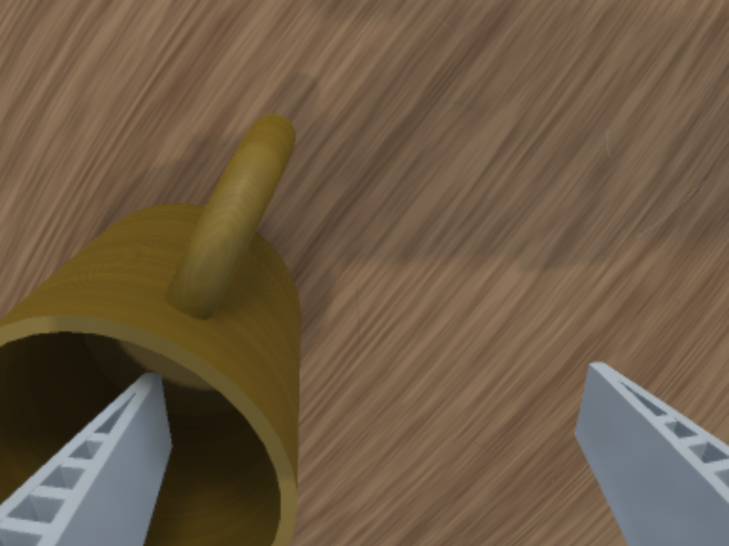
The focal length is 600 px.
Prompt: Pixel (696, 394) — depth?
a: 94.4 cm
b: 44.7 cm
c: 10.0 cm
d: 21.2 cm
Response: d: 21.2 cm

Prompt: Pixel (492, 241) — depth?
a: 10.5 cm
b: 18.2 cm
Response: b: 18.2 cm

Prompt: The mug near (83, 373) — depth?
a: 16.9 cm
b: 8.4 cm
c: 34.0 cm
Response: a: 16.9 cm

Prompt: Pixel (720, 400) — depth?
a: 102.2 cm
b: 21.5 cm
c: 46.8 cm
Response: b: 21.5 cm

